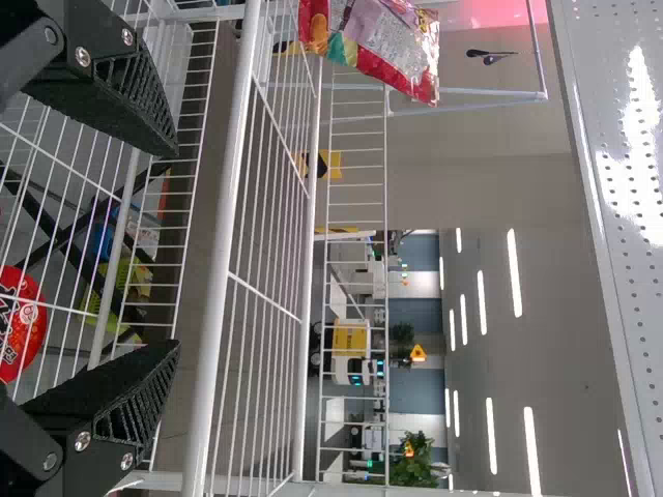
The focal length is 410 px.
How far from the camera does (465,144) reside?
1656 mm

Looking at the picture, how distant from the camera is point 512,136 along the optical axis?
163.3cm

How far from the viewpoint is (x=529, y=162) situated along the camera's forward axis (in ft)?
5.308

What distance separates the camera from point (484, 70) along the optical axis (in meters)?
1.733
